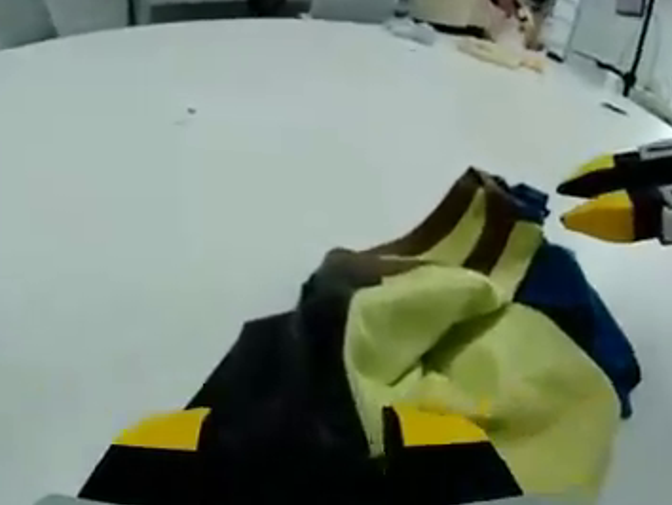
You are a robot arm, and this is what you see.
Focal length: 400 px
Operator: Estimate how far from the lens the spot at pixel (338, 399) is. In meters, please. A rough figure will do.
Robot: Close to 0.14 meters.
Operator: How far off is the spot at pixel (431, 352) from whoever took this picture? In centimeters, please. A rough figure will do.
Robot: 21 centimeters or so.
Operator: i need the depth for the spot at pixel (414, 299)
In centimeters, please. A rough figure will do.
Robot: The depth is 18 centimeters.
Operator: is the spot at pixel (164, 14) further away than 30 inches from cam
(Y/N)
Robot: Y
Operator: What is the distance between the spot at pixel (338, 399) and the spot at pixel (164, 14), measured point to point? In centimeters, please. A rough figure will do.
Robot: 212 centimeters
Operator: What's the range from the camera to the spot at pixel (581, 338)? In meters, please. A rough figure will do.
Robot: I'd estimate 0.22 meters.
